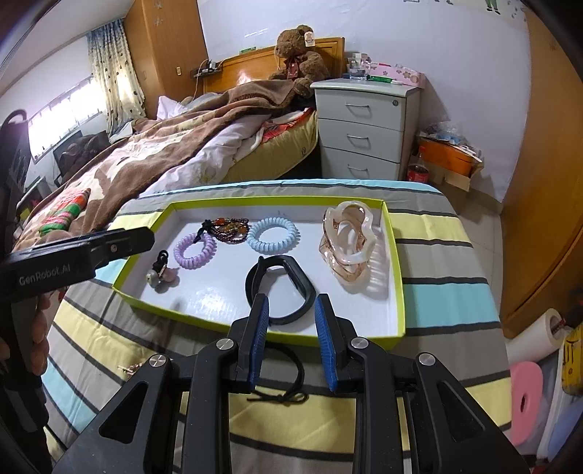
Checking: how far is point (136, 315) from my camera right now in inches? Reply in plain English.
Answer:
Estimated at 8 in.
What distance separates point (202, 410) from the camera in inches? Reply in plain English.
Answer:
Looks like 2 in.
How far does point (206, 163) sit from point (346, 383) in inches? Reply in plain English.
Answer:
Looks like 26 in.
which is deeper point (113, 217) or point (346, 383)
Reply in plain English.
Answer:
Point (113, 217) lies farther out.
Find the depth of point (447, 111). Report lengths in inches. Reply in plain English.
Answer:
The camera is 31 in from point (447, 111).
